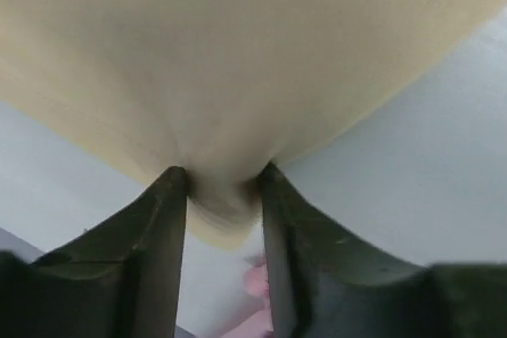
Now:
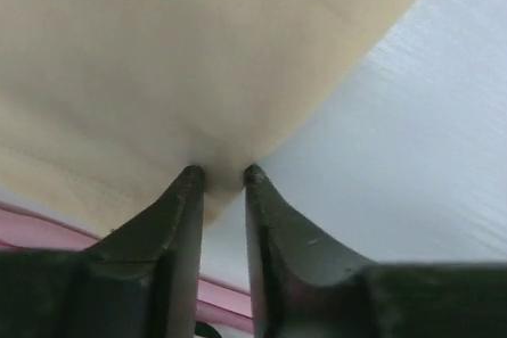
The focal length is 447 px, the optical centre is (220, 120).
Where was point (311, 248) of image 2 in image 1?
on the gripper
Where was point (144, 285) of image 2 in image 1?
on the gripper
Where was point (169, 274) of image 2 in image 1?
on the gripper
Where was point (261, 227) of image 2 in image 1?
on the gripper
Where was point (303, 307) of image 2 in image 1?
on the gripper
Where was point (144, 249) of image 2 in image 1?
on the gripper
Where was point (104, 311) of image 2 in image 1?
on the gripper
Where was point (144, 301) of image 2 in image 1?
on the gripper
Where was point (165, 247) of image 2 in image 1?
on the gripper
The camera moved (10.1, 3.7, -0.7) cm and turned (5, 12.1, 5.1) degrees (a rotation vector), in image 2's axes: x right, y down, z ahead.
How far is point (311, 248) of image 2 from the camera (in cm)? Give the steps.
In image 1: it moves with the camera, so can't triangulate
Depth by eye: about 8.0 cm
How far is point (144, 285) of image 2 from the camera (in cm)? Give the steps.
In image 1: it moves with the camera, so can't triangulate
Depth by eye: about 4.4 cm
